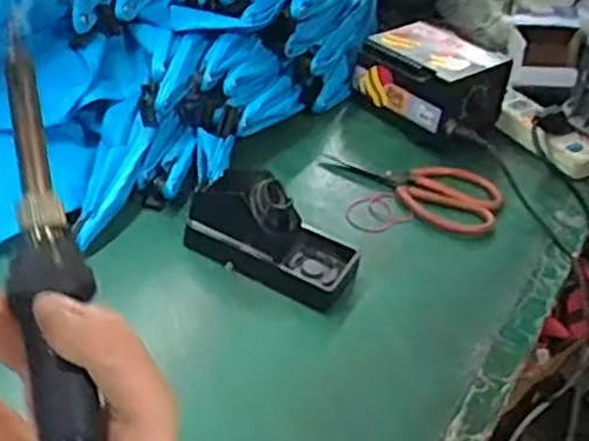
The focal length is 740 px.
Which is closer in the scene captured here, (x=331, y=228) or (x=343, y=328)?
(x=343, y=328)

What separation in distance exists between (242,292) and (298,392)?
118 mm

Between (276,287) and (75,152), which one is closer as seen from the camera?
(276,287)

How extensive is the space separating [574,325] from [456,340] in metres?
0.252

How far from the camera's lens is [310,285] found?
0.635 metres

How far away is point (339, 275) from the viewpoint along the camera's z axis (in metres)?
0.665

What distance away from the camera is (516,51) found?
853mm

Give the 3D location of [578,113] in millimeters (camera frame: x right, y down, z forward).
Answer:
(280, -106, 752)

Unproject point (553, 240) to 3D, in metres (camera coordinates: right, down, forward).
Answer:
(0.244, 0.019, 0.721)

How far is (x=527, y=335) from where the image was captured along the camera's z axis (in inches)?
25.49

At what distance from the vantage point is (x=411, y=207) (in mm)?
747

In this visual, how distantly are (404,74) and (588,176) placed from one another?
213mm

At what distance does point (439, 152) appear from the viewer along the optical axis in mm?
811

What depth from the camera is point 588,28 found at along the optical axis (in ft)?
2.499

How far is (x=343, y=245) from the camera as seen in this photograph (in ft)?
2.242

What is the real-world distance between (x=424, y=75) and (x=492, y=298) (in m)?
0.252

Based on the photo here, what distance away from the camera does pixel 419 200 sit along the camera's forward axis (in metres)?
0.758

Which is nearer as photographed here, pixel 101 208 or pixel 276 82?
pixel 101 208

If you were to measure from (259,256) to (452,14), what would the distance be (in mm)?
466

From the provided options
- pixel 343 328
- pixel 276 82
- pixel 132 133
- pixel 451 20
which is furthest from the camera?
pixel 451 20

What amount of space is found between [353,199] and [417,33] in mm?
216

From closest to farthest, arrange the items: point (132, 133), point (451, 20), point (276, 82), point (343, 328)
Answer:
point (343, 328) → point (132, 133) → point (276, 82) → point (451, 20)

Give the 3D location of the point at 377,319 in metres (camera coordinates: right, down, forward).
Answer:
(0.071, 0.085, 0.643)
